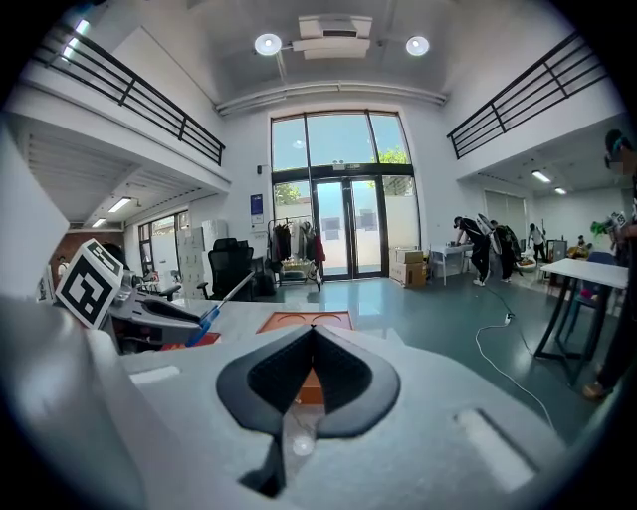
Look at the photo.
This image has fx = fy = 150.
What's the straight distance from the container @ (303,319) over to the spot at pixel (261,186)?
Approx. 335cm.
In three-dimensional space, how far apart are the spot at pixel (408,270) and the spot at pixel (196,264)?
Approx. 439cm.
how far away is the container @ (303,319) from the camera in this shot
Approx. 40cm.
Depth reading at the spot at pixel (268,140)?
Approx. 303cm.
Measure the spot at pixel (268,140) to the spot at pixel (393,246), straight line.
Approx. 389cm.
